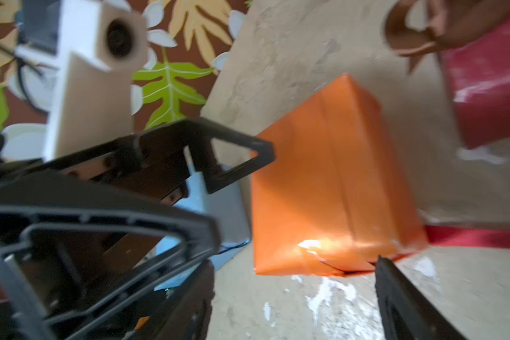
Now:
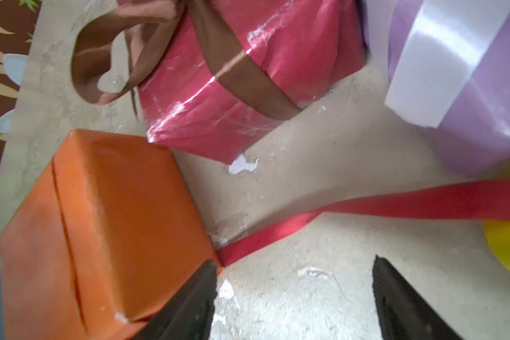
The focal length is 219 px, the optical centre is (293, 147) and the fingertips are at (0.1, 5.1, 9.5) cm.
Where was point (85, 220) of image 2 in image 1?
[359, 151]
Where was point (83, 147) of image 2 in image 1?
[355, 92]
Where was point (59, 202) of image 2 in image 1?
[328, 129]
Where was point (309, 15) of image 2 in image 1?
out of view
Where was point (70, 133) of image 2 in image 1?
[342, 76]
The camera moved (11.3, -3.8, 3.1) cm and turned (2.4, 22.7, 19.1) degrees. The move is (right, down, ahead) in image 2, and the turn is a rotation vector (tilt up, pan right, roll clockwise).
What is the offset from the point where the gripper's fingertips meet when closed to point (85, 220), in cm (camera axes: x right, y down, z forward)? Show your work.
Match in image 1: (359, 151)
Lens distortion: small
With the camera's turn undone = (359, 151) rotated by (-2.4, -22.7, -19.1) degrees = (271, 153)
Parallax in x = 271 - 85 = 186 px
Pixels from centre = 271 - 293 = -22 px
Depth = (focal length × move right - pixels from centre × move ahead) / parallax = (219 × 11.3 - (-22) × 3.1) / 186 = (2474.7 - (-68.2)) / 186 = 2542.9 / 186 = 13.7 cm
Right of the camera ≈ -13.1 cm
Down from the camera ≈ 4.3 cm
Offset = (right, down, depth) - fingertips = (-13.1, 4.3, 13.7) - (0.1, 5.1, 9.5) = (-13.2, -0.8, 4.2) cm
Would closing now pinch that exact spot? no
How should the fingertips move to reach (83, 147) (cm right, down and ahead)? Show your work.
Match in image 1: (355, 92)
Lens distortion: small
With the camera's turn undone = (355, 92) rotated by (-2.4, -22.7, -19.1) degrees = (249, 100)
Parallax in x = 249 - 83 = 166 px
Pixels from centre = 249 - 293 = -44 px
Depth = (focal length × move right - pixels from centre × move ahead) / parallax = (219 × 11.3 - (-44) × 3.1) / 166 = (2474.7 - (-136.4)) / 166 = 2611.1 / 166 = 15.7 cm
Right of the camera = (x - centre x) × depth / focal length = (83 - 293) × 15.7 / 219 = -15.1 cm
Down from the camera = (y - centre y) × depth / focal length = (147 - 147) × 15.7 / 219 = 0.0 cm
Offset = (right, down, depth) - fingertips = (-15.1, 0.0, 15.7) - (0.1, 5.1, 9.5) = (-15.2, -5.1, 6.2) cm
Would closing now pinch that exact spot? no
